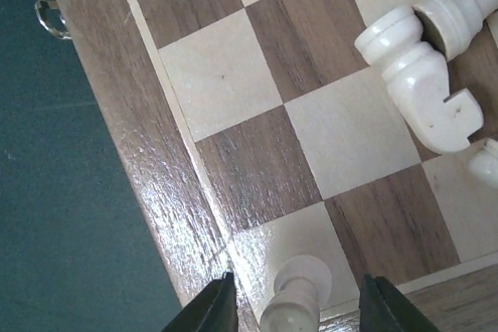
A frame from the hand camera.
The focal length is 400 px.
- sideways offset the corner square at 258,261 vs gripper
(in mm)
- 12 millimeters to the left
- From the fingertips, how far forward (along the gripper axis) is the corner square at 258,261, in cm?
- 2 centimeters
